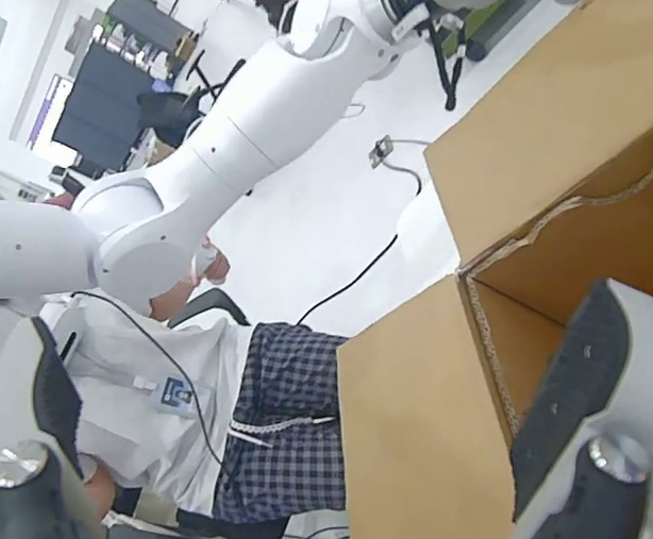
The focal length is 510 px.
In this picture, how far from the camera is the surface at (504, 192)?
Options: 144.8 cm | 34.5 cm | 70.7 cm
34.5 cm
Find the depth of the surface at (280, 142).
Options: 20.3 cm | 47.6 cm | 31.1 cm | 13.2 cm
47.6 cm
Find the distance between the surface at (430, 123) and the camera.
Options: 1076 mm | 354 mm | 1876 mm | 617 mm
1876 mm
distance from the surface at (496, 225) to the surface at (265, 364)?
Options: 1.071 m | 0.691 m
0.691 m
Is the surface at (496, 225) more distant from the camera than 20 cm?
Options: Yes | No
Yes
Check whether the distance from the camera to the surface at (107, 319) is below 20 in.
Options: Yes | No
No
